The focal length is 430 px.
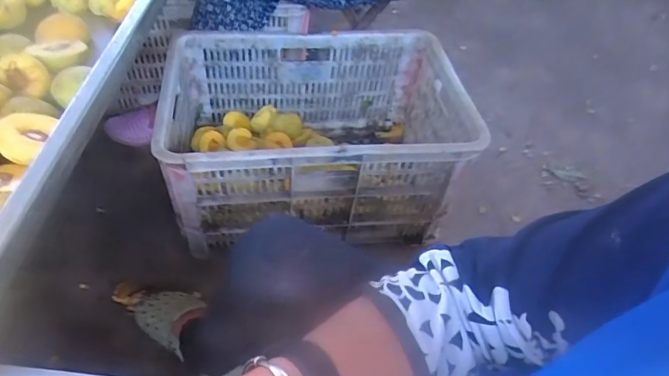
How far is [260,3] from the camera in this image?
84.2 cm

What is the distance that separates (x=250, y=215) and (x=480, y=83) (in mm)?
810

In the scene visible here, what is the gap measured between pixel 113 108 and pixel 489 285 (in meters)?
0.982

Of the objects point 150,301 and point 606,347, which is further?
point 150,301

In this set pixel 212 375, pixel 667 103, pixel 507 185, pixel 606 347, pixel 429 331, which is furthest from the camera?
pixel 667 103

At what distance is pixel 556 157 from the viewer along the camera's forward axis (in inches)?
43.65

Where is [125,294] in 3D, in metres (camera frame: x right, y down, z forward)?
(-0.372, 0.190, 0.745)

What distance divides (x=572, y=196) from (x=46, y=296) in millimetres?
1071

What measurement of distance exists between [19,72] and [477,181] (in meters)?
0.889

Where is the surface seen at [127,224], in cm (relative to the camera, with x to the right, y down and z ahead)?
(-43.0, 7.5, 87.1)

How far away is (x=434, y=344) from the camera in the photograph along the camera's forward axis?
285 mm

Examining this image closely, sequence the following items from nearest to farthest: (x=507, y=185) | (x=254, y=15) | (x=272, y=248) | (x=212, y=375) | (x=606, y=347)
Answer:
(x=606, y=347), (x=272, y=248), (x=212, y=375), (x=254, y=15), (x=507, y=185)

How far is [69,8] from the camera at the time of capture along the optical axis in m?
0.616

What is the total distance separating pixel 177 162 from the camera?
61.1 cm

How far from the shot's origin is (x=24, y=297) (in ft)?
2.120

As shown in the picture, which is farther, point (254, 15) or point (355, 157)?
point (254, 15)

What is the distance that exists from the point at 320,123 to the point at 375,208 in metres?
0.305

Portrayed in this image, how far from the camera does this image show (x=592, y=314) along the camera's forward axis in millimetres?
238

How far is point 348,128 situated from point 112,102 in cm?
56.6

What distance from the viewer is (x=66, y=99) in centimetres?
47.5

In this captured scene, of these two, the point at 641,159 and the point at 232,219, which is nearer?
the point at 232,219

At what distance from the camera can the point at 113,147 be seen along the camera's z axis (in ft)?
3.088

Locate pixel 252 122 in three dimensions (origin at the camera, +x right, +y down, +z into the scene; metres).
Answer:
(-0.174, -0.139, 0.909)
